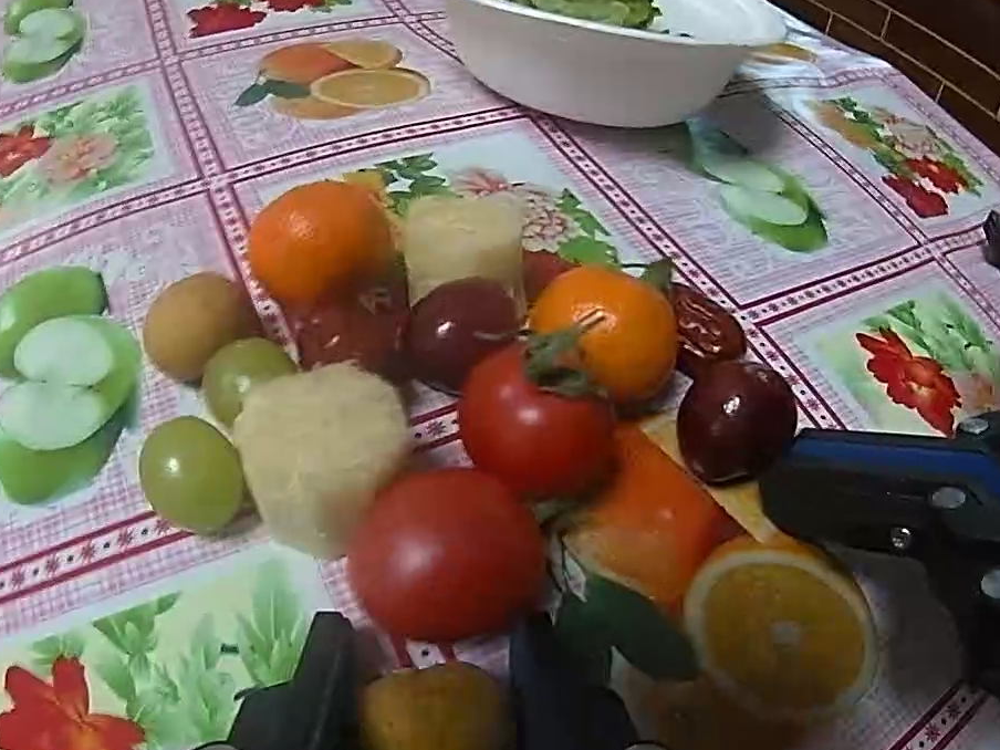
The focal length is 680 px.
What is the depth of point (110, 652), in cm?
12.6
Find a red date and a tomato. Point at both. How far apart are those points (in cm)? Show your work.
Red date: pixel (712, 337), depth ≈ 15.9 cm
Tomato: pixel (448, 552), depth ≈ 11.4 cm
Gap in the image plane ≈ 8.2 cm
Depth gap = 15.9 − 11.4 = 4.5 cm
Straight-line distance = √(gap in the image plane² + depth gap²) = √(8.2² + 4.5²) = 9.4 cm
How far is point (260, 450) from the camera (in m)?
0.123
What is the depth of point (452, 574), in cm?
11.4
